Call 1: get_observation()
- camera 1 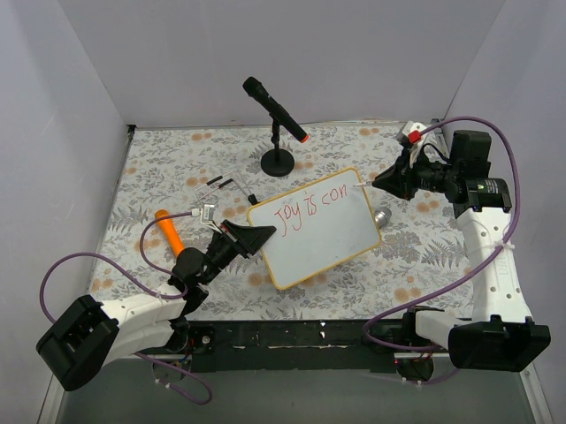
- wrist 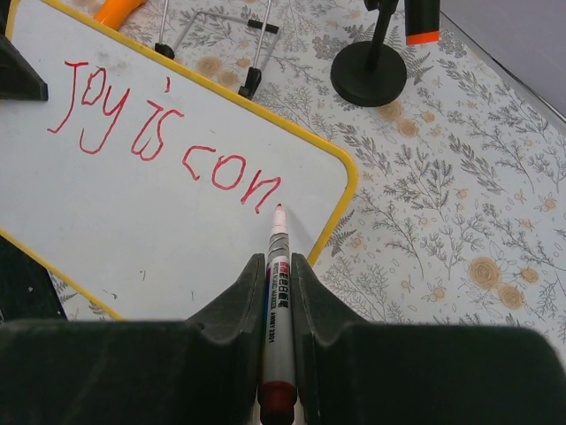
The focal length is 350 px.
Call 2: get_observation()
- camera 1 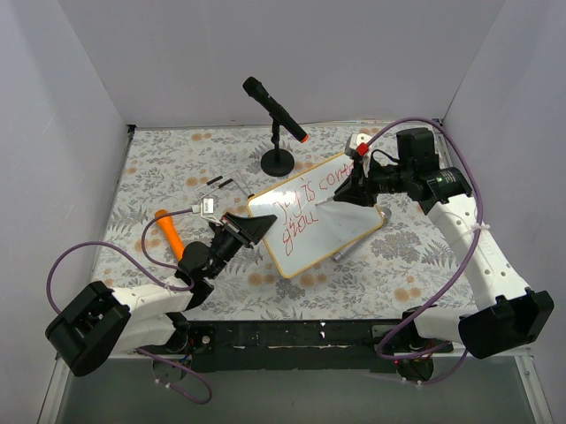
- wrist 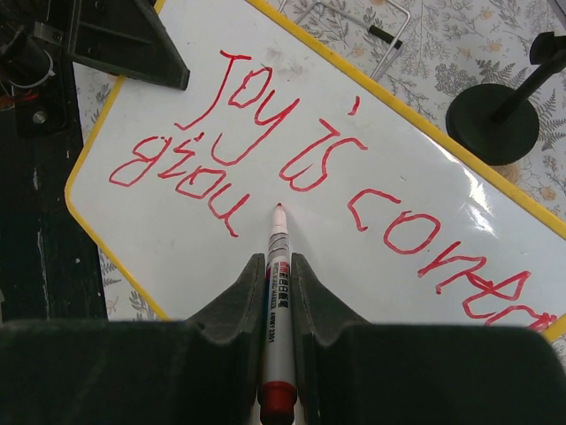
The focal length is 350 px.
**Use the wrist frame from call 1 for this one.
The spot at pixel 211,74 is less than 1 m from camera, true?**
yes

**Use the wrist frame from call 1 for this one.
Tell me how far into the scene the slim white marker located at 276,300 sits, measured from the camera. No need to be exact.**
0.11 m

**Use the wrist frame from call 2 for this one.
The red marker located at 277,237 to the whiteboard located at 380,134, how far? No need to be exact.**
0.08 m

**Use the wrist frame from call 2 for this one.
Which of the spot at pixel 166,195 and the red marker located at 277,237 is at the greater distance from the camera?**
the spot at pixel 166,195

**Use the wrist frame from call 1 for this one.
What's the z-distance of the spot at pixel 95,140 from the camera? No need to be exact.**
0.27 m

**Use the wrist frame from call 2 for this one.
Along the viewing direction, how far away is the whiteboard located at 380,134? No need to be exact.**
0.19 m

